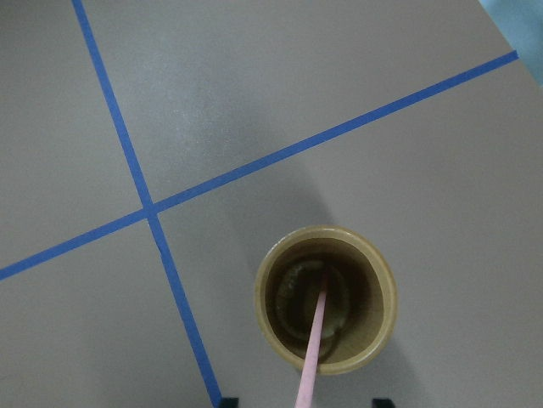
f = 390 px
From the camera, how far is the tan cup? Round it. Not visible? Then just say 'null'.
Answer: 24 cm.
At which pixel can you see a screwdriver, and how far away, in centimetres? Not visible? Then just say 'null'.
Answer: null
